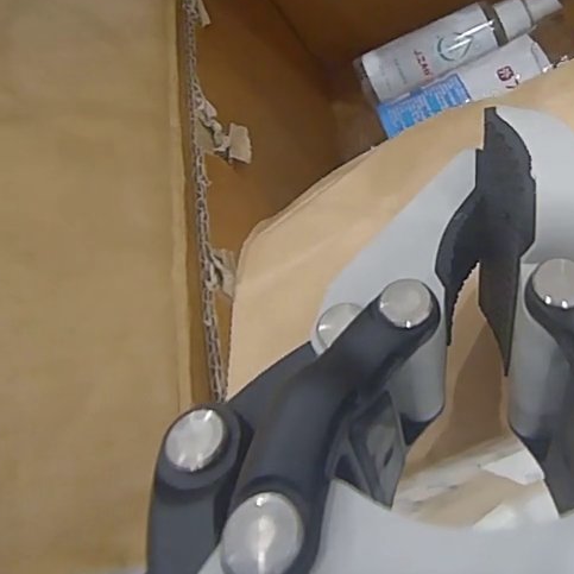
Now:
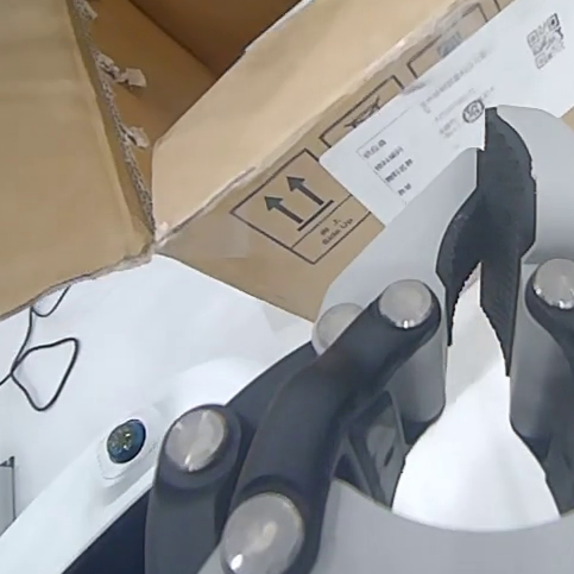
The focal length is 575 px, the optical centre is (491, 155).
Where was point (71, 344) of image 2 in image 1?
hidden
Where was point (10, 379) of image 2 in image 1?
hidden
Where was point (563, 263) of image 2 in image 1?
moved
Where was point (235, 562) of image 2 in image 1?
on the gripper
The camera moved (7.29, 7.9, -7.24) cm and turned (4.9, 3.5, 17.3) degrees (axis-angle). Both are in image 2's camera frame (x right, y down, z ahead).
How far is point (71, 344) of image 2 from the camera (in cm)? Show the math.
Same point in image 1: hidden, so can't triangulate
Estimated depth ~ 121.0 cm
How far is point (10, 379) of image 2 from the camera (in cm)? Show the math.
Same point in image 1: hidden, so can't triangulate
Estimated depth ~ 122.2 cm
